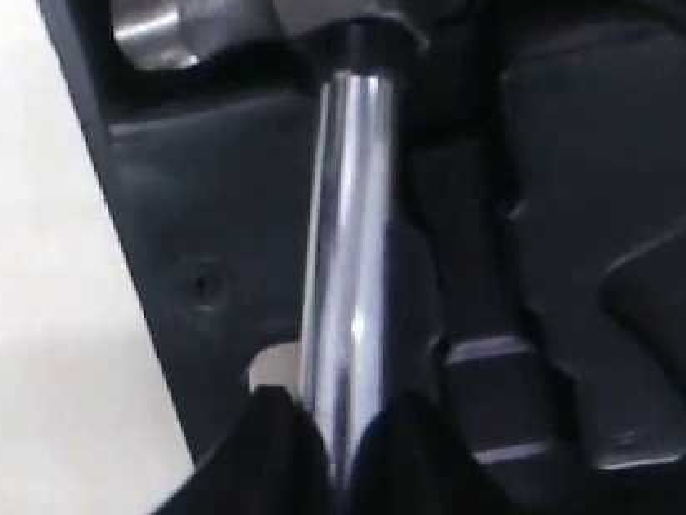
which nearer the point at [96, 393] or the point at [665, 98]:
point at [665, 98]
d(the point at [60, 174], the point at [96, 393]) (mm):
55
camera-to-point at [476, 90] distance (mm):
147
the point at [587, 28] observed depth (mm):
142
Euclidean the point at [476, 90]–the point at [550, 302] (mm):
42
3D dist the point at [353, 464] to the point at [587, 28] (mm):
85
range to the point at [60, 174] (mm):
182
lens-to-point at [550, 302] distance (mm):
155
